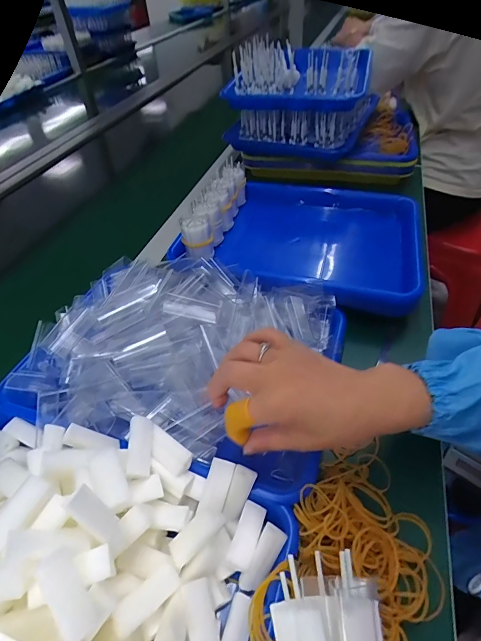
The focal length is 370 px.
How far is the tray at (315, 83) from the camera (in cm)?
65.2
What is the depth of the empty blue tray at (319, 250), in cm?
55.5
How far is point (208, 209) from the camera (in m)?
0.536
